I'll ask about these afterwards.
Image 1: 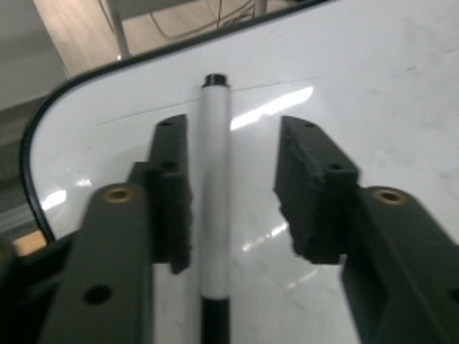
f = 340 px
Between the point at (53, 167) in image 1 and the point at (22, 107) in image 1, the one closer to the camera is the point at (53, 167) in image 1.
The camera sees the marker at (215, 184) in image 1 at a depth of 11.4 cm.
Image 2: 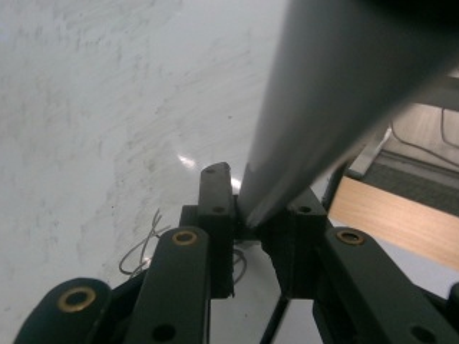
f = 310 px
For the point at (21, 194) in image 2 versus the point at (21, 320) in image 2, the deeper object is the point at (21, 194) in image 2.
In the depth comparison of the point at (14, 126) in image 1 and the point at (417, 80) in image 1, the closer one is the point at (417, 80) in image 1.
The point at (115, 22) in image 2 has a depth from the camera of 18.5 cm.
